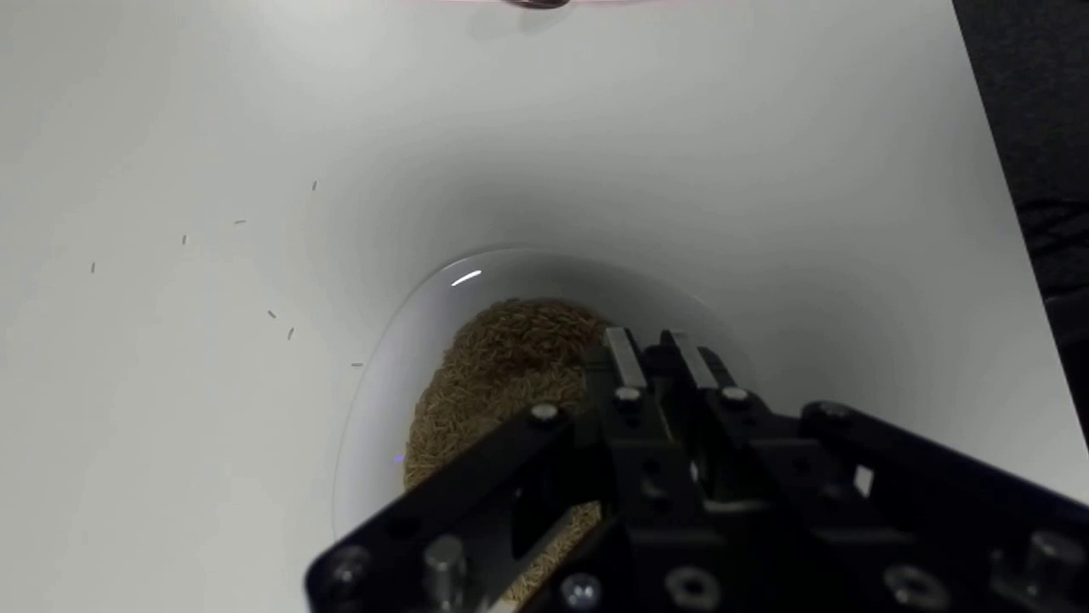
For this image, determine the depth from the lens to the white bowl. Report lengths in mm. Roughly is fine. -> 334 mm.
